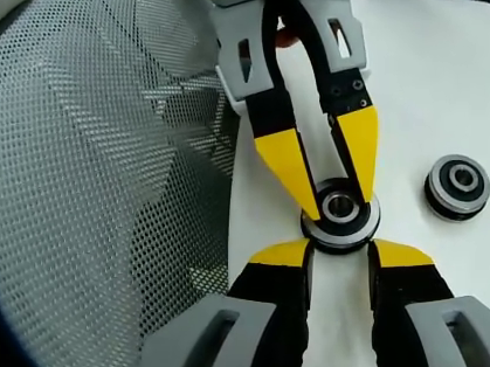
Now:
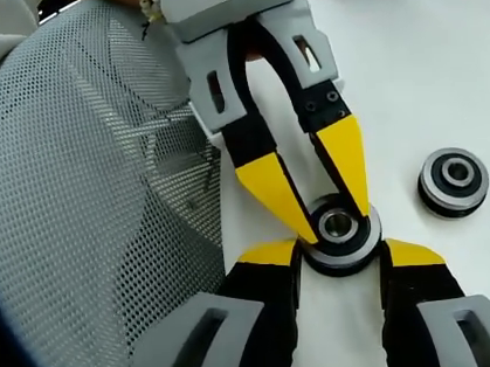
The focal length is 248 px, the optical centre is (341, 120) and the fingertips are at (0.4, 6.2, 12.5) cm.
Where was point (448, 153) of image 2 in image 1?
[457, 160]
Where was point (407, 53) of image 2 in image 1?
[431, 60]
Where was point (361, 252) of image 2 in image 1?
[357, 236]
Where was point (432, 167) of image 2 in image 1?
[440, 170]
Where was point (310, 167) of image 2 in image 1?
[322, 151]
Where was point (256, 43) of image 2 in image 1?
[291, 20]
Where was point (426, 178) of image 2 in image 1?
[433, 178]
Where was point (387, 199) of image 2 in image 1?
[392, 192]
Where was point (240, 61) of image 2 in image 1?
[272, 35]
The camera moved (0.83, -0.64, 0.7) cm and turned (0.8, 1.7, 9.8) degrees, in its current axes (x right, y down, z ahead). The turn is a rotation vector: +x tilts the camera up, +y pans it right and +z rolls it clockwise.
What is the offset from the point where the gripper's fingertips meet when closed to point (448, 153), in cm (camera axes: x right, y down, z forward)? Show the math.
Match in image 1: (457, 160)
Lens distortion: too large to triangulate
Estimated depth ~ 14.2 cm
Right of the camera ~ 6.6 cm
Down from the camera ~ 2.1 cm
From the fingertips = (right, down, depth) - fingertips = (6.6, 2.1, 14.2) - (0.4, 6.2, 12.5) = (6.2, -4.1, 1.7) cm
Between the fingers? no
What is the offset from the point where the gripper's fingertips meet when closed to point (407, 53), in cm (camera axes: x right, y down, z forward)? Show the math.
Match in image 1: (431, 60)
Lens distortion: small
With the camera's turn undone = (431, 60) rotated by (-0.8, -1.7, -9.8) degrees = (411, 51)
Parallax in x = 411 - 407 = 4 px, too small to triangulate
Estimated depth ~ 27.4 cm
Right of the camera ~ 7.7 cm
Down from the camera ~ -7.8 cm
From the fingertips = (right, down, depth) - fingertips = (7.7, -7.8, 27.4) - (0.4, 6.2, 12.5) = (7.3, -14.0, 14.9) cm
Between the fingers? no
